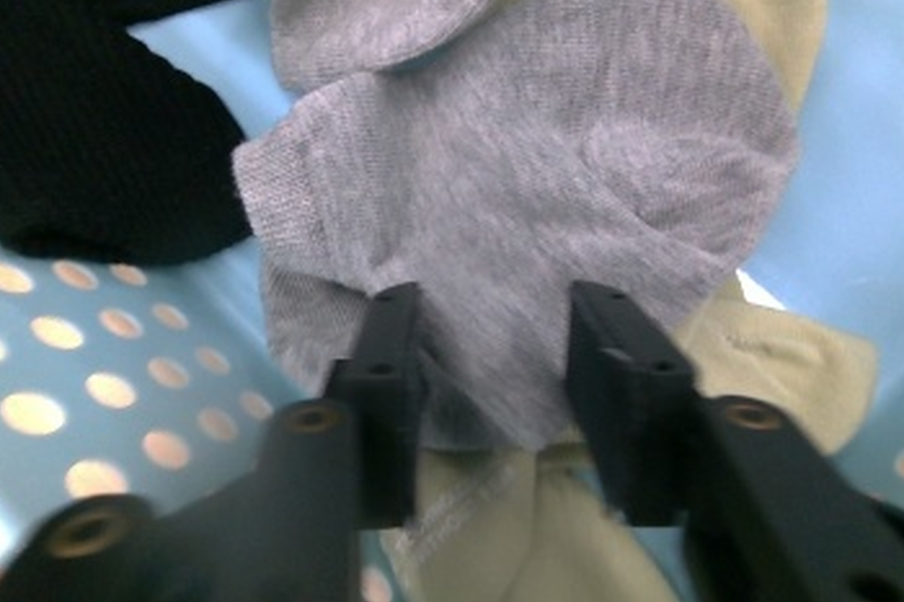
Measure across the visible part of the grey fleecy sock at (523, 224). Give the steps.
True span ~ 10.7 cm
Edge pixels: (271, 338), (787, 107)
Span in pixels = sqrt((787 - 271)**2 + (338 - 107)**2) = 565 px
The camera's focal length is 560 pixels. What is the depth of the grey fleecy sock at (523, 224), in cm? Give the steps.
Distance = focal length * true span / span in pixels = 560 * 10.7 / 565 = 10.6 cm
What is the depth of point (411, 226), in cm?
11.5
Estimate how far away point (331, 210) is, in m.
0.104
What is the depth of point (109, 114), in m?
0.136
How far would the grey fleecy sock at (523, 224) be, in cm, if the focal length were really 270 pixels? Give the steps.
Distance = focal length * true span / span in pixels = 270 * 10.7 / 565 = 5.1 cm
